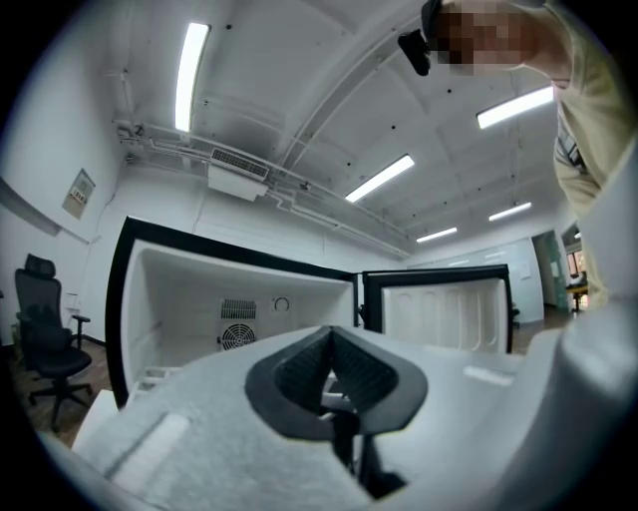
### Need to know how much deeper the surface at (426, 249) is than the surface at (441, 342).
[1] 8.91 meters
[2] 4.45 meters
[2] 4.45 meters

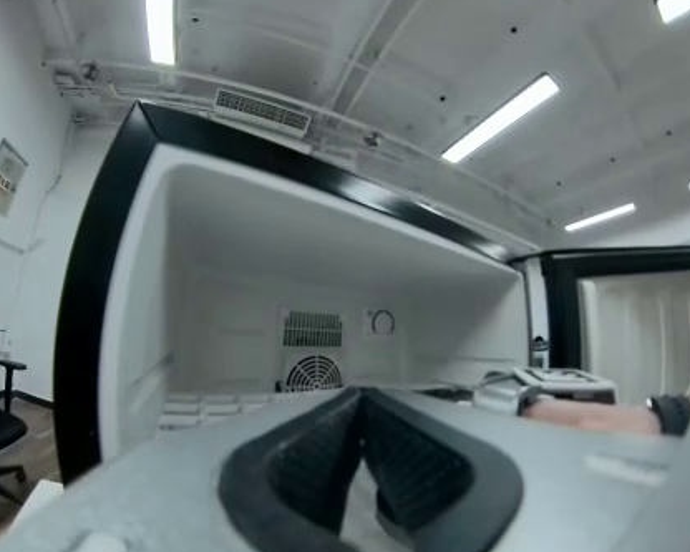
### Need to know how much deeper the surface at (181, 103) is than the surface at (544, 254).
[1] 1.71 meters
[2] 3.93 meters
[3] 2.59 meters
[1] 1.71 meters

